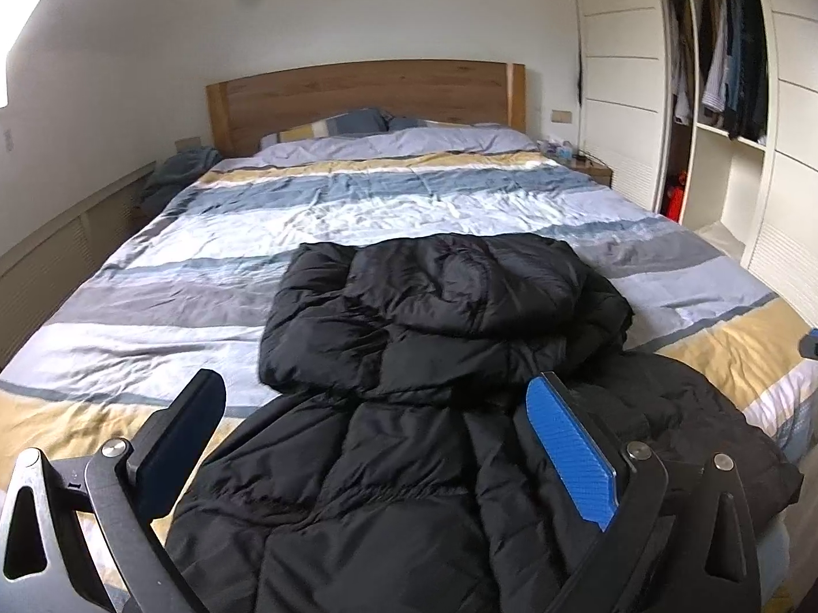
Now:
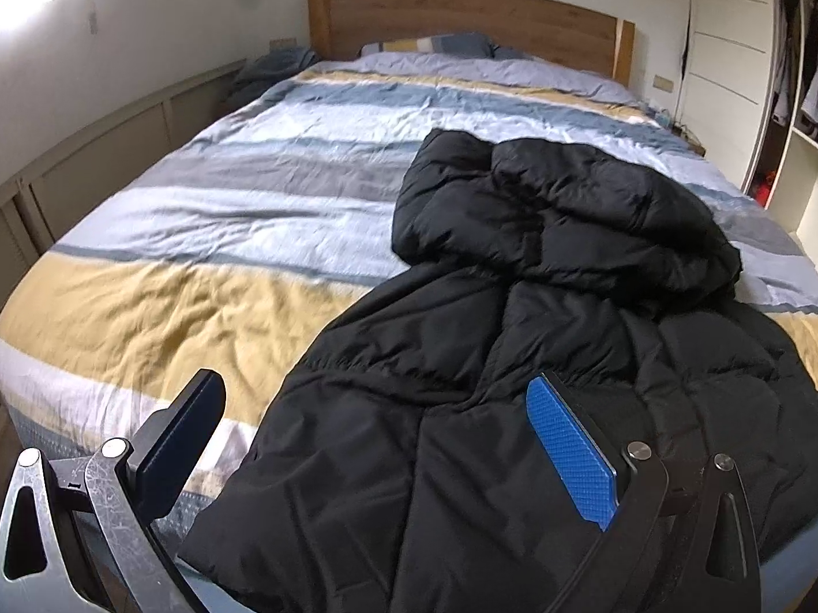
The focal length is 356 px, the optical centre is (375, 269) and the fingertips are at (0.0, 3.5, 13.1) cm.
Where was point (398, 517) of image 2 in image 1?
[247, 609]
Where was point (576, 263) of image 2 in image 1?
[408, 383]
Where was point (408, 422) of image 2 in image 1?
[256, 540]
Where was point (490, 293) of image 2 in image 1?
[333, 419]
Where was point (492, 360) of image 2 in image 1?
[327, 484]
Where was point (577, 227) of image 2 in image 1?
[415, 341]
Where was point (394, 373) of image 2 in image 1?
[248, 502]
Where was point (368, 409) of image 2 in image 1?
[228, 531]
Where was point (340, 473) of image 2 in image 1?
[207, 579]
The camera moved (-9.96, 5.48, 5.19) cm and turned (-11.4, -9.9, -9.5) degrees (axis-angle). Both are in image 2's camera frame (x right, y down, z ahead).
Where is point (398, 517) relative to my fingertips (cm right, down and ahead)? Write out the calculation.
Match in image 1: (247, 609)
Lens distortion: too large to triangulate
Estimated depth: about 14.2 cm
Right of the camera: about 1.1 cm
Down from the camera: about 12.1 cm
Offset = (right, down, depth) - fingertips = (1.1, 12.1, 14.2) - (0.0, 3.5, 13.1) = (1.1, 8.6, 1.1) cm
Between the fingers? no
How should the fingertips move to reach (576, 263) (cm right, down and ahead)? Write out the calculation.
Match in image 1: (408, 383)
Lens distortion: too large to triangulate
Estimated depth: about 27.4 cm
Right of the camera: about 17.4 cm
Down from the camera: about -0.5 cm
Offset = (right, down, depth) - fingertips = (17.4, -0.5, 27.4) - (0.0, 3.5, 13.1) = (17.4, -4.0, 14.3) cm
Between the fingers? no
